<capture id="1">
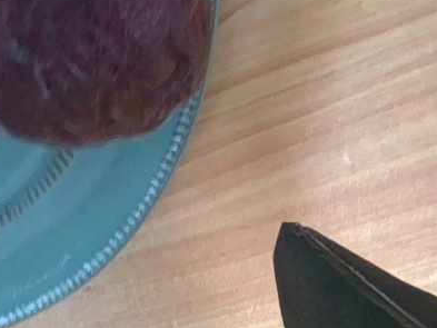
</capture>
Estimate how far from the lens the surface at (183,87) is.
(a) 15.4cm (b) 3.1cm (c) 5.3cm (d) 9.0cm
(a) 15.4cm
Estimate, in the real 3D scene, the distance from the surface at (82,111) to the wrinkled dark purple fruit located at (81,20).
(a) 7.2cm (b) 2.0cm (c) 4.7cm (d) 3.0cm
(b) 2.0cm
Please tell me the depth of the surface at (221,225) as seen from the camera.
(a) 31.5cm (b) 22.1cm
(b) 22.1cm
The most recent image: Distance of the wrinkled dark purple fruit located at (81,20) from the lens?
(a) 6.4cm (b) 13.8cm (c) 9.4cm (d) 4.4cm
(b) 13.8cm
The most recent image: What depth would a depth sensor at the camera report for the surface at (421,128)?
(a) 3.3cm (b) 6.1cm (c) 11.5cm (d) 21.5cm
(d) 21.5cm
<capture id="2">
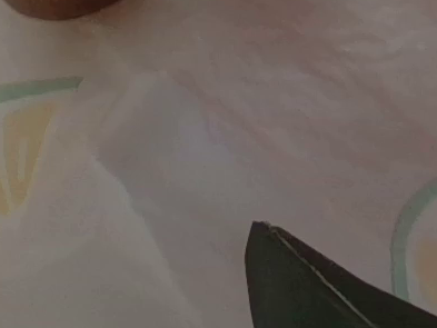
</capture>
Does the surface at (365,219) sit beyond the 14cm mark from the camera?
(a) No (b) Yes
(b) Yes
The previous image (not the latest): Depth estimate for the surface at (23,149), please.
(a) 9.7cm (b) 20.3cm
(b) 20.3cm
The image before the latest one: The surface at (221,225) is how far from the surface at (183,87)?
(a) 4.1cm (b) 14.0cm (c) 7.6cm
(c) 7.6cm
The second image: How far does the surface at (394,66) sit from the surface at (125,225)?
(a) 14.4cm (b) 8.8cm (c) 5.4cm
(b) 8.8cm
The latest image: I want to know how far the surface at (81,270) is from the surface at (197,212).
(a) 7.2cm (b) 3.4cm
(b) 3.4cm
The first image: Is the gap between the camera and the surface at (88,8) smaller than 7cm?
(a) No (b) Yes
(a) No
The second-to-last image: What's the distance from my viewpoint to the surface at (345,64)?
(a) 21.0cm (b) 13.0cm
(a) 21.0cm
